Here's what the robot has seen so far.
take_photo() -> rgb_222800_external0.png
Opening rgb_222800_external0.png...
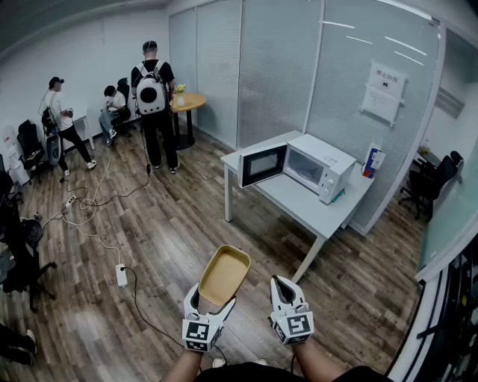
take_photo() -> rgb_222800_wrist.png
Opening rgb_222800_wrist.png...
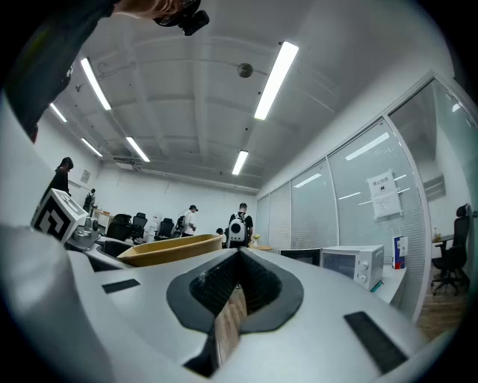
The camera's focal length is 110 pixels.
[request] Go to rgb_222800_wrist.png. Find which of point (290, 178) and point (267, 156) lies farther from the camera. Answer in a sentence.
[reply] When point (290, 178) and point (267, 156) are compared by camera distance, the farther is point (267, 156).
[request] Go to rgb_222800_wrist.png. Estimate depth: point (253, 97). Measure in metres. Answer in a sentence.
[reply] Point (253, 97) is at a depth of 2.0 metres.
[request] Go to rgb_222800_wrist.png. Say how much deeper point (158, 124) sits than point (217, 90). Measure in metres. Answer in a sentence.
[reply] Subtracting the depth of point (217, 90) from that of point (158, 124) gives 0.8 metres.
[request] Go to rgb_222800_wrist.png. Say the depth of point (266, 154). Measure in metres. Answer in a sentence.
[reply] Point (266, 154) has a depth from the camera of 3.5 metres.
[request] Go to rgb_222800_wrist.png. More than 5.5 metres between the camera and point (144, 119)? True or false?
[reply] false
